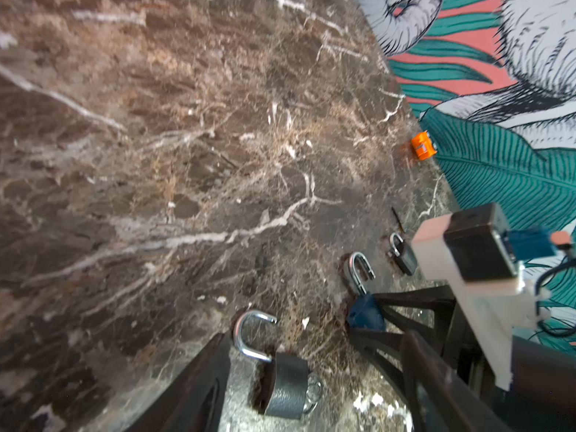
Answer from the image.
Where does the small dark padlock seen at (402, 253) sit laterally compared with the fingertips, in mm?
112 millimeters to the right

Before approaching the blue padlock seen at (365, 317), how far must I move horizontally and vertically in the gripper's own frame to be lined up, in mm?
50 millimeters to the right / 98 millimeters down

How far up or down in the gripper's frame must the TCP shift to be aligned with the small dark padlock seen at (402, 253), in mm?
98 millimeters down

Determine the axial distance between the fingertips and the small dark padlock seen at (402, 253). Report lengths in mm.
182 millimeters

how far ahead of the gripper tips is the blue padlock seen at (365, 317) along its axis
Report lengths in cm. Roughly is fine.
9 centimeters

